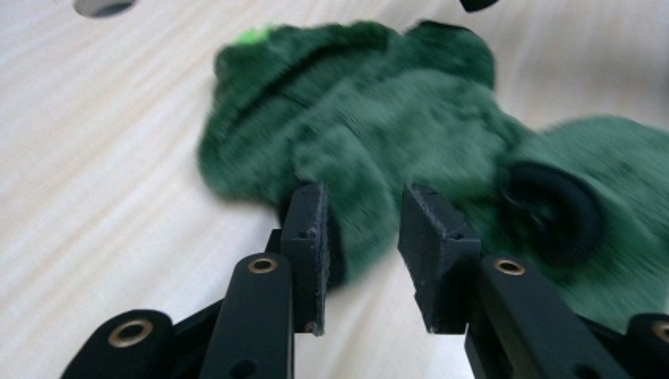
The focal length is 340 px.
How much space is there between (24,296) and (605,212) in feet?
0.85

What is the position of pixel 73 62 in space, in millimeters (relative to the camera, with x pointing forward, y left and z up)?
(242, 186, 91)

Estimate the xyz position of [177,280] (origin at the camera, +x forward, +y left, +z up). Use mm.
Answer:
(167, 77, -44)

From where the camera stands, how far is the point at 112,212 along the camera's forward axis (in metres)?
0.18

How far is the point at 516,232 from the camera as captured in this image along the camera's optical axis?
0.504 feet

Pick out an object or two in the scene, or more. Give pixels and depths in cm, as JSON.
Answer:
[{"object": "cloth", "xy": [355, 119], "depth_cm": 16.2}]

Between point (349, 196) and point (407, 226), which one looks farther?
point (349, 196)

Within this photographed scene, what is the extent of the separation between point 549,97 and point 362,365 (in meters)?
0.21

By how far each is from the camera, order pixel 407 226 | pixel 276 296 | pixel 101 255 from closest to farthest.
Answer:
pixel 276 296 → pixel 407 226 → pixel 101 255

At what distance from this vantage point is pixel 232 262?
17.2cm

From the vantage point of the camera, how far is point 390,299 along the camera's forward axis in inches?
6.49

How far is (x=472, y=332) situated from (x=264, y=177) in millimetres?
132

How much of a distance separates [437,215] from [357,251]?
75mm

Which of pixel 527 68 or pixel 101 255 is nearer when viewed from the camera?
pixel 101 255

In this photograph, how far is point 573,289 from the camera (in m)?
0.14

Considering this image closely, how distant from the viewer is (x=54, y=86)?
0.754 ft

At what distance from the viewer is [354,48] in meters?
0.22

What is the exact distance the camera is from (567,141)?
0.15 m
